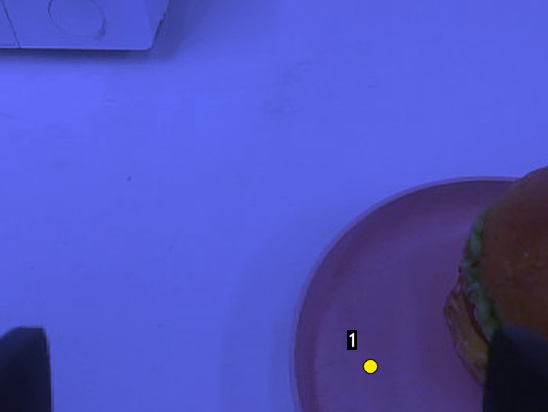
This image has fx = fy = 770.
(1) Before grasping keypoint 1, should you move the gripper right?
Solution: Yes.
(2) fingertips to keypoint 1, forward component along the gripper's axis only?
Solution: 21.5cm.
